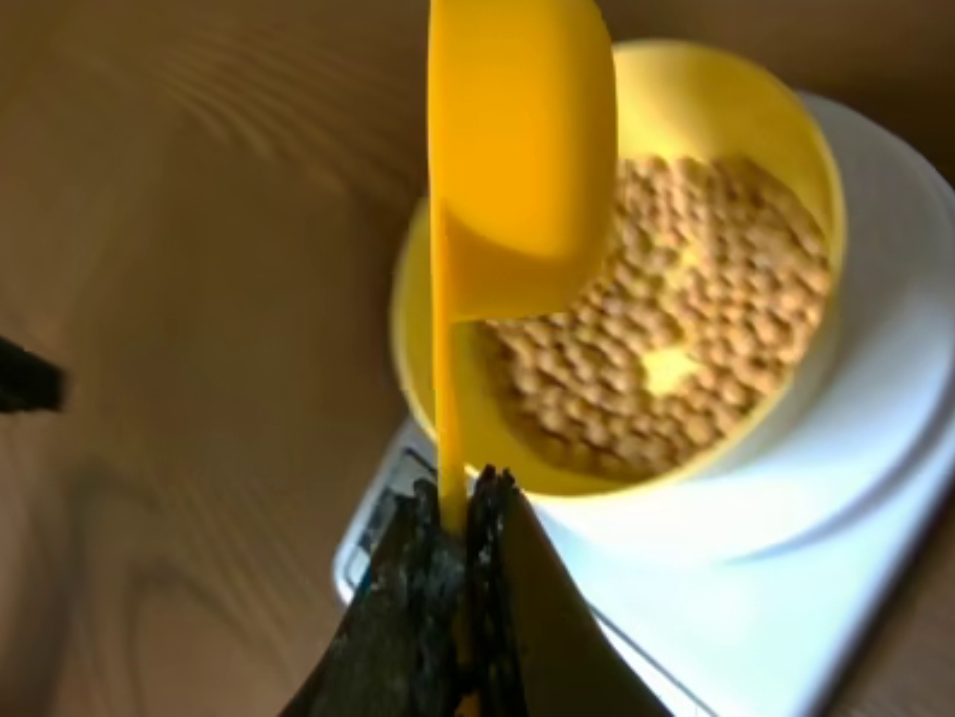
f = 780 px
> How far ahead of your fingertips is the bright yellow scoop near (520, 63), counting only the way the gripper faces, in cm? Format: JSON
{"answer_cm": 4.8}
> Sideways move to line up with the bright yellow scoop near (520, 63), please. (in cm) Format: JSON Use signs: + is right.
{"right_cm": 1.2}
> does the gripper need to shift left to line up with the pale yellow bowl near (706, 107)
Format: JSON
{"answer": false}
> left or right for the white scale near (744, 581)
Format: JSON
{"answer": "right"}
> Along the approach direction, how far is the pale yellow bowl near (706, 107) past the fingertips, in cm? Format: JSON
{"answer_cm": 12.7}
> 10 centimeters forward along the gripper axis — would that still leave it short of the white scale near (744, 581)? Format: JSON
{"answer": false}
